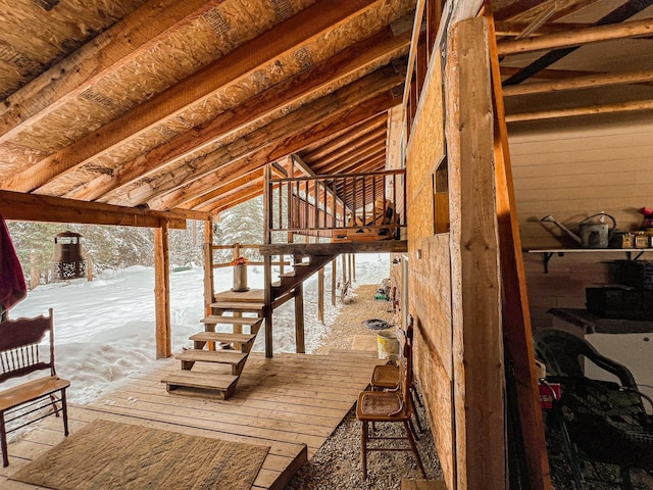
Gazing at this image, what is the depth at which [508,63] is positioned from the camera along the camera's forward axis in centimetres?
328

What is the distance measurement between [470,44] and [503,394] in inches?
65.5

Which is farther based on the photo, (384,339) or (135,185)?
(384,339)

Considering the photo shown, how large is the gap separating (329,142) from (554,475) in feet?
19.6

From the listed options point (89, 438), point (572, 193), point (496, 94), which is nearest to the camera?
point (496, 94)

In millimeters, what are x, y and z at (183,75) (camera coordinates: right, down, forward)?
(-1191, -1411, 2316)

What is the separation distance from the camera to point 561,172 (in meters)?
3.13

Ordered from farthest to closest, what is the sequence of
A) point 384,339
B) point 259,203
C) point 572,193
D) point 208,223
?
1. point 259,203
2. point 208,223
3. point 384,339
4. point 572,193

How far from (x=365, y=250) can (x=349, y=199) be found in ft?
29.8

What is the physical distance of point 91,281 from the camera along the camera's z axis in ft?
48.2

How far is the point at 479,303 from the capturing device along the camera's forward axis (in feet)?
4.27

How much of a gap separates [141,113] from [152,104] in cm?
14

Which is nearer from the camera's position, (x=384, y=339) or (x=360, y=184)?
(x=384, y=339)

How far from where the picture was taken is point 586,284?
10.2 ft

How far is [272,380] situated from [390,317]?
22.3ft

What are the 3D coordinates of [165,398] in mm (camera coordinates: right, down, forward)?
(-1930, 1844, 3350)

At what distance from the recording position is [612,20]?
287 cm

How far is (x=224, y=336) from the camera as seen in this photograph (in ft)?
12.8

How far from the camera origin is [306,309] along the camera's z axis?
11.6 meters

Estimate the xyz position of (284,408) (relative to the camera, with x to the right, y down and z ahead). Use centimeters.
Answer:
(-47, 180, 306)

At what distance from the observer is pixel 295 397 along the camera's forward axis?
129 inches

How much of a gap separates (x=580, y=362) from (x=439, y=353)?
1.79 metres

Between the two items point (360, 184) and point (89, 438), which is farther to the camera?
point (360, 184)
